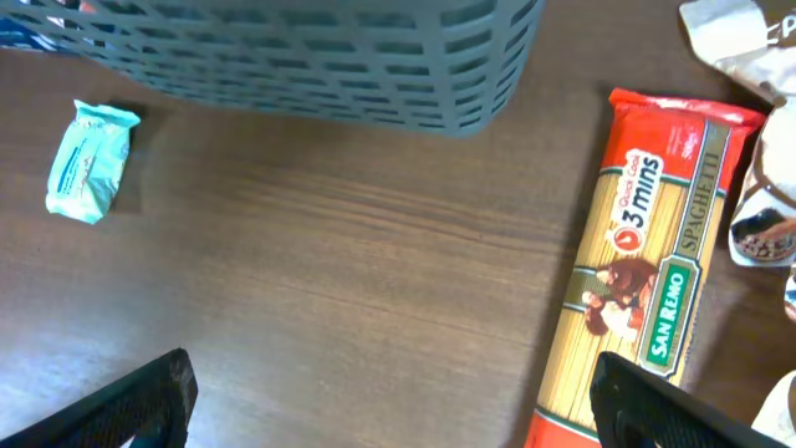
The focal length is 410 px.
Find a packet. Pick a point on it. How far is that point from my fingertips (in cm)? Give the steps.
Where the fingertips would meet: pixel (393, 371), depth ≈ 9.5 cm
Packet: pixel (87, 169), depth ≈ 40.3 cm
Ahead = object depth - fingertip depth = 40.3 - 9.5 = 30.8 cm
Right of the fingertips ≈ -30.9 cm
Down from the fingertips ≈ -8.9 cm
Distance = √(ahead² + right² + down²) = √(30.8² + (-30.9)² + (-8.9)²) = 44.5 cm
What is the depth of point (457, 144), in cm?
35.6
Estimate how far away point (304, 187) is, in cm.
38.2
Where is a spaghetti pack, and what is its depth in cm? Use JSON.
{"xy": [675, 142], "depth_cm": 28.4}
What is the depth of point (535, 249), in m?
0.325
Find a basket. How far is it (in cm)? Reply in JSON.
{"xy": [407, 64], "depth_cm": 20.9}
